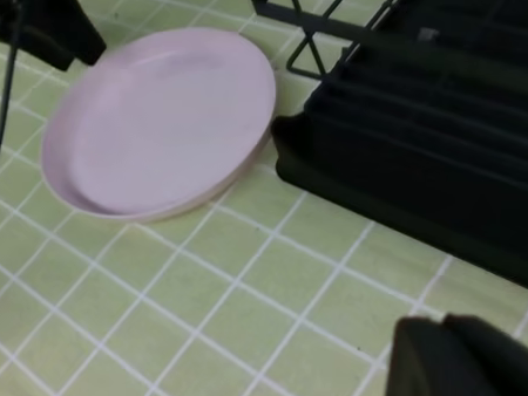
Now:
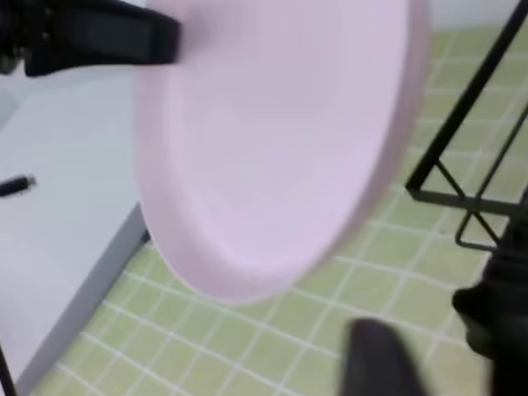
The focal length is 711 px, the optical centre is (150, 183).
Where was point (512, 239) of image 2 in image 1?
[337, 77]
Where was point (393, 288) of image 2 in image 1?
[216, 113]
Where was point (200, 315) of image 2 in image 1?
[17, 120]
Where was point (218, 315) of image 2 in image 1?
[37, 122]
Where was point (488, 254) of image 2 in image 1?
[312, 90]
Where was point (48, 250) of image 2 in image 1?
out of view
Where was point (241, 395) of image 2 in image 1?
[47, 201]
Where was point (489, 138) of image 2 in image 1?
out of view
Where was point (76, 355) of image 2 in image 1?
out of view
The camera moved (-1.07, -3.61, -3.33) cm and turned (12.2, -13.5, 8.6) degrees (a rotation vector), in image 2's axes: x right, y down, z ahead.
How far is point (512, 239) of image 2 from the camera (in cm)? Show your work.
Match in image 1: (337, 77)
Lens distortion: small
Corrected for the turn = (337, 77) rotated by (-12.2, 13.5, -8.6) degrees = (519, 184)
Disparity in y = 184 − 239 = -55 px
Pixels from centre = 184 − 183 = 1 px
Depth = (focal length × move down − pixels from centre × move ahead) ÷ disparity = (711 × (-3.61) − 1 × (-3.33)) ÷ (-55) = (-2566.71 − (-3.33)) ÷ (-55) = -2563.38 ÷ (-55) = 46.6 cm
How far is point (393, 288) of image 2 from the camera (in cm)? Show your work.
Match in image 1: (216, 113)
Lens distortion: small
Corrected for the turn = (216, 113) rotated by (-12.2, 13.5, -8.6) degrees = (392, 243)
Disparity in y = 243 − 288 = -45 px
Pixels from centre = 243 − 183 = 60 px
Depth = (focal length × move down − pixels from centre × move ahead) ÷ disparity = (711 × (-3.61) − 60 × (-3.33)) ÷ (-45) = (-2566.71 − (-199.8)) ÷ (-45) = -2366.91 ÷ (-45) = 52.6 cm
